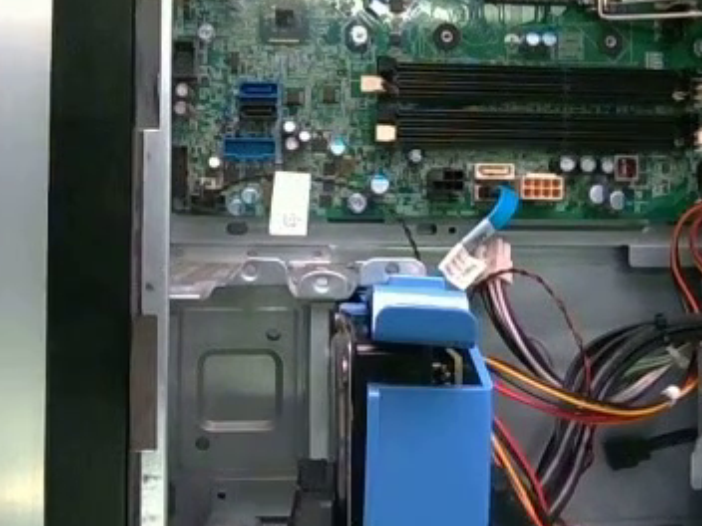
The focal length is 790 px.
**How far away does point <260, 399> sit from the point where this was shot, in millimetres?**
Roughly 361 millimetres.

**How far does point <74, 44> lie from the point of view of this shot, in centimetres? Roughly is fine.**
Maybe 18 centimetres.

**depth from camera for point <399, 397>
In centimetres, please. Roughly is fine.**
13 centimetres from the camera.

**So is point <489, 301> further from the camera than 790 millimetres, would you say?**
Nope

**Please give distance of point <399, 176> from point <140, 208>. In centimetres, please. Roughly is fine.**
roughly 17 centimetres

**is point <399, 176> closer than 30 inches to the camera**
Yep

